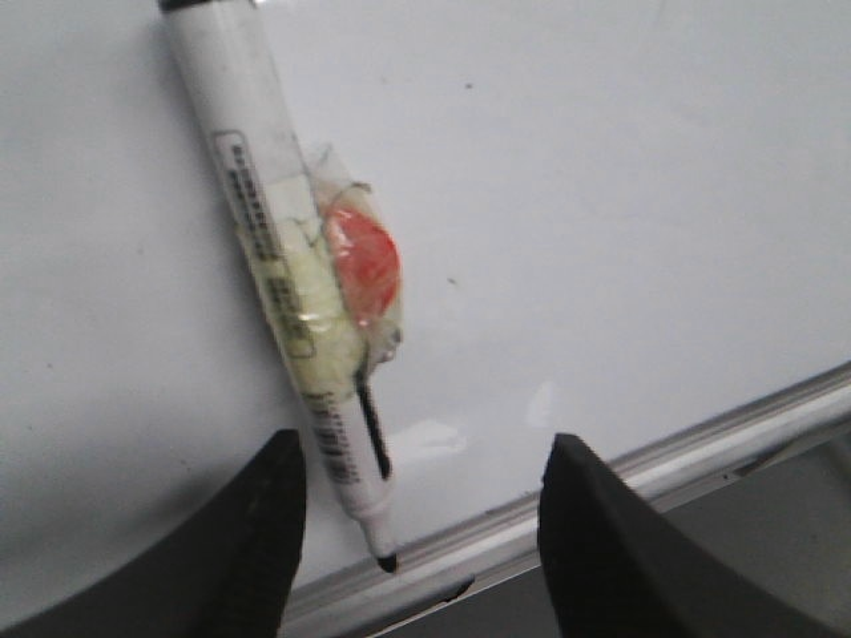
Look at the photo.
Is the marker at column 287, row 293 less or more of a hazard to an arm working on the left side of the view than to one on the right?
more

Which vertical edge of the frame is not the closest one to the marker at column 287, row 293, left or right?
right

